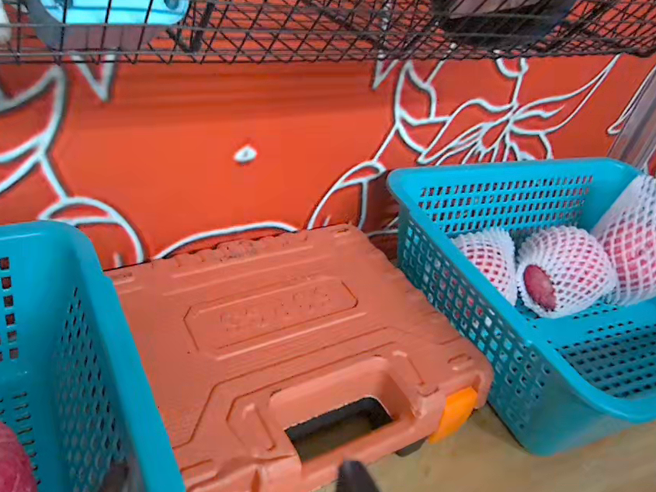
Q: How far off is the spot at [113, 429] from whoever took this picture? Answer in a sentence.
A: The spot at [113, 429] is at a depth of 10.5 in.
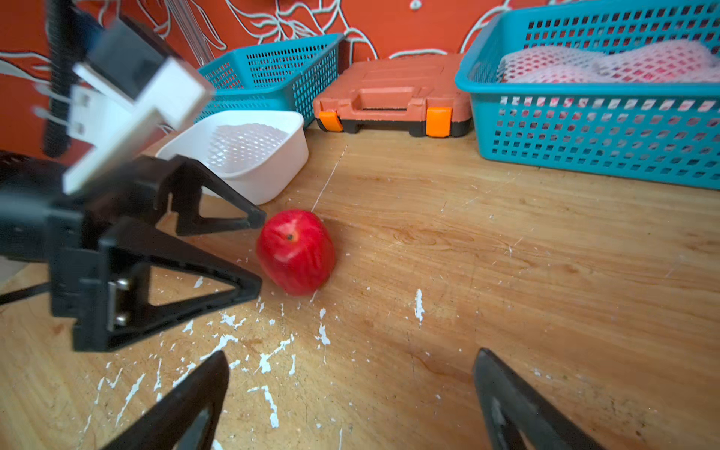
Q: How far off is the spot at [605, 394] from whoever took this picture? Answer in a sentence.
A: The spot at [605, 394] is at a depth of 6.5 in.
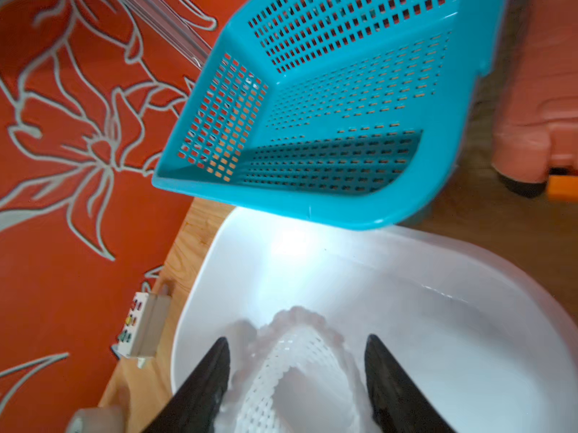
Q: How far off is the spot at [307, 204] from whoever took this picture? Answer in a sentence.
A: The spot at [307, 204] is at a depth of 4.6 in.
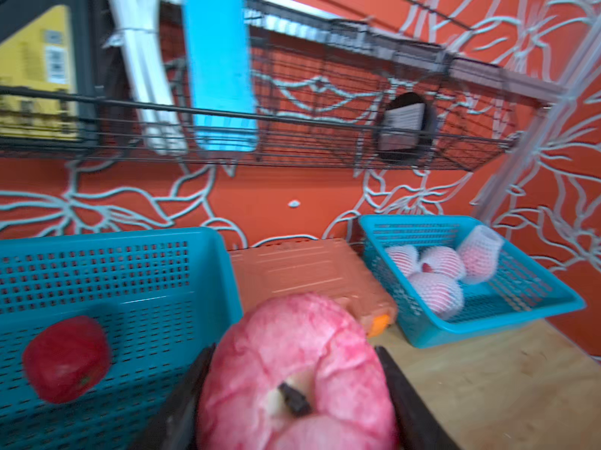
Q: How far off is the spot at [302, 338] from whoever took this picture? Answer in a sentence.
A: The spot at [302, 338] is at a depth of 2.8 in.
